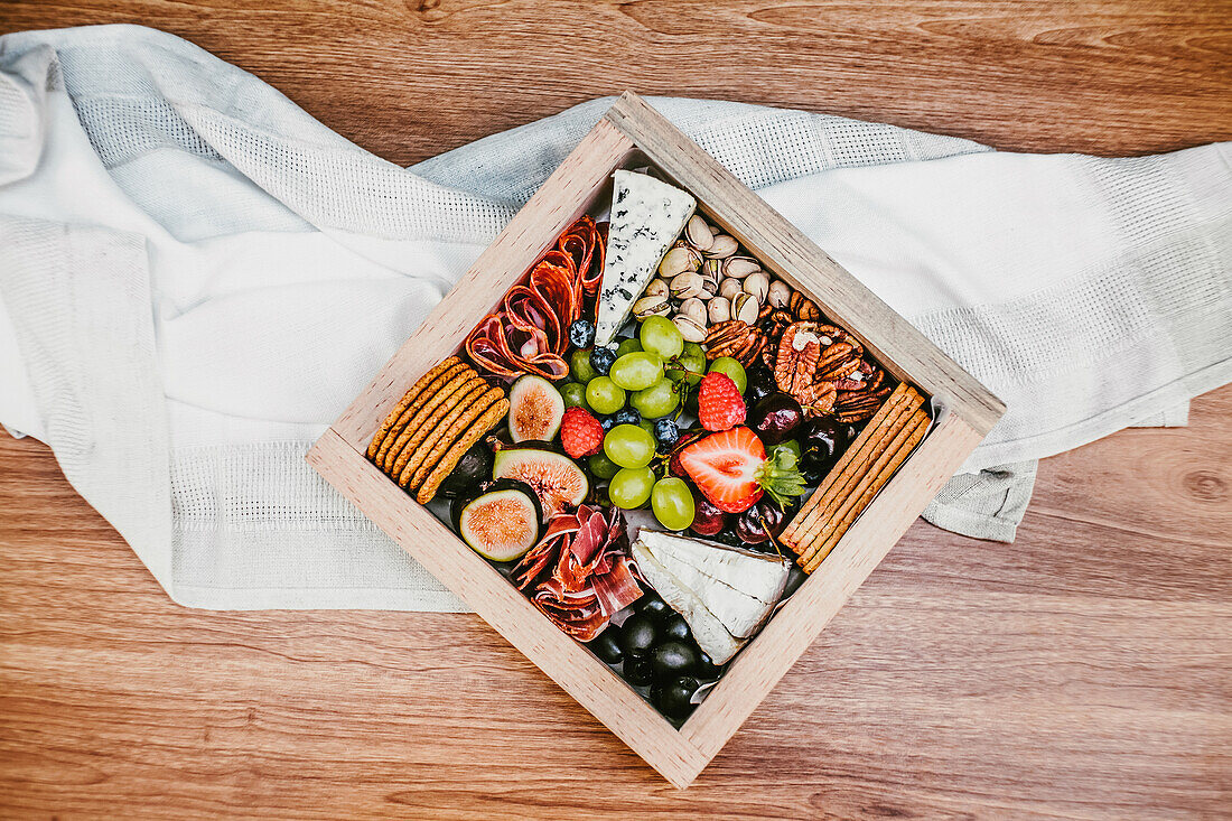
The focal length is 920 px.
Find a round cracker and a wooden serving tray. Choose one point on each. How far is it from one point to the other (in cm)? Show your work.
Round cracker: at (460, 449), depth ≈ 35.3 cm
Wooden serving tray: at (781, 260), depth ≈ 36.4 cm
Difference across the image ≈ 14.5 cm
Depth difference = 36.4 - 35.3 = 1.1 cm
Straight-line distance = sqrt(difference across the image^2 + depth difference^2) = sqrt(14.5^2 + 1.1^2) = 14.5 cm
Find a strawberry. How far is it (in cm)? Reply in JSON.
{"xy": [740, 469], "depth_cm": 36.2}
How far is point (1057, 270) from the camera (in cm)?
43.3
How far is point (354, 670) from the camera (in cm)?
44.6
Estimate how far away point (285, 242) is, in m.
0.431
